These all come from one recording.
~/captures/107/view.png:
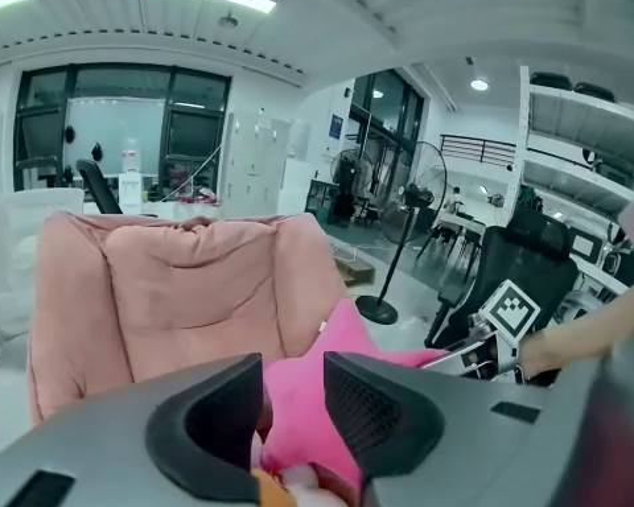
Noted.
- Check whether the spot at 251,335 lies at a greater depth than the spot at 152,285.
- Yes.
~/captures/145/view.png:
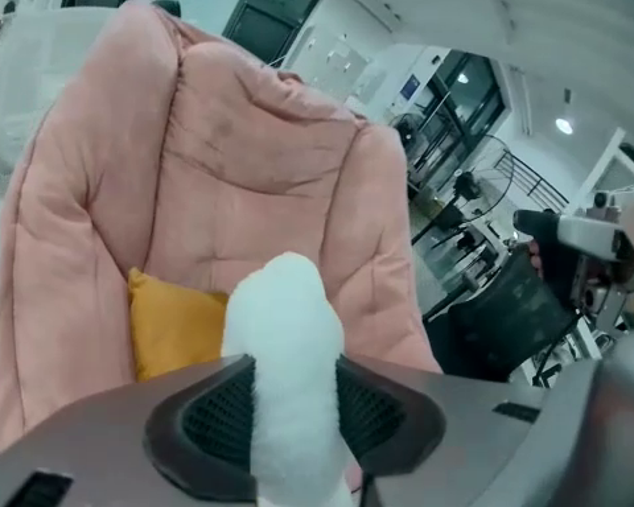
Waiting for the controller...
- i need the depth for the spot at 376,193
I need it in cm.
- 38.0 cm.
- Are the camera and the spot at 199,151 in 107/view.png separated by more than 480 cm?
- No.
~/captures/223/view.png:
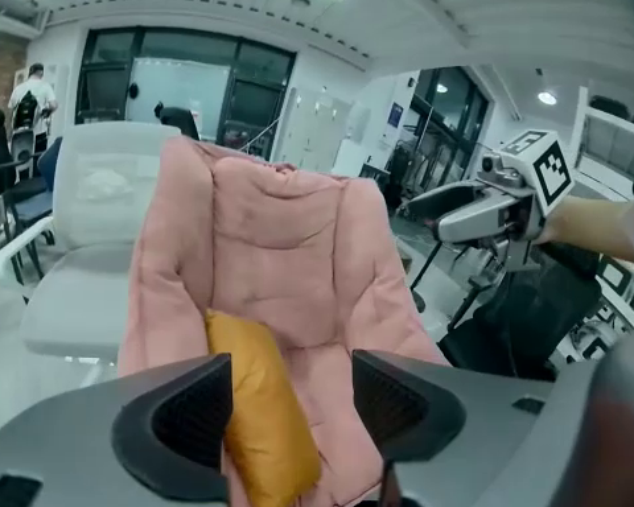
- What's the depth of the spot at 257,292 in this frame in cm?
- 44.5 cm.
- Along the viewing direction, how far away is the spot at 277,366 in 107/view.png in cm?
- 34.7 cm.
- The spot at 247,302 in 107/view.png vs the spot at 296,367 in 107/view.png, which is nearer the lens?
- The spot at 296,367 in 107/view.png.
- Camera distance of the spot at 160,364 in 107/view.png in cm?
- 27.8 cm.
